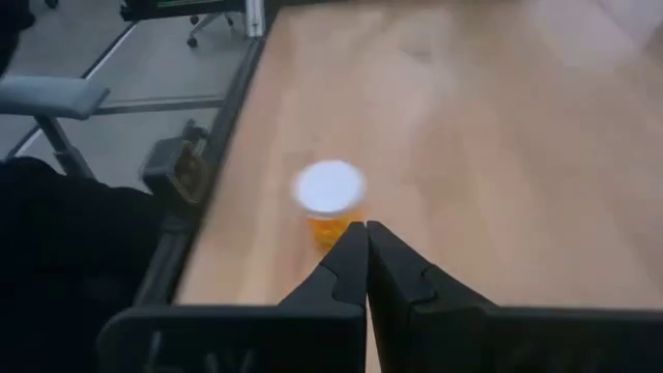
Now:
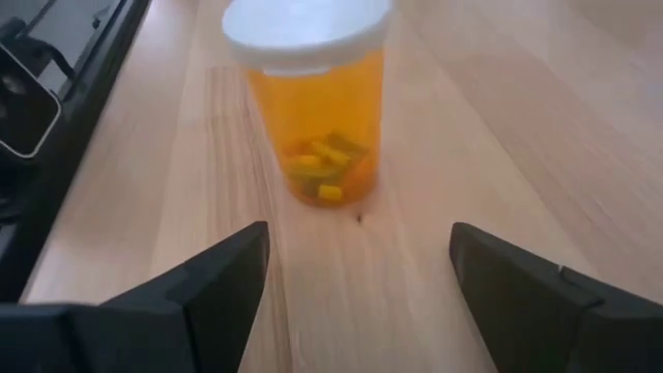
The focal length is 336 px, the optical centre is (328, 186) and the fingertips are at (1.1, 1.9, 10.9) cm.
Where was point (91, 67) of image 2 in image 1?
[217, 134]
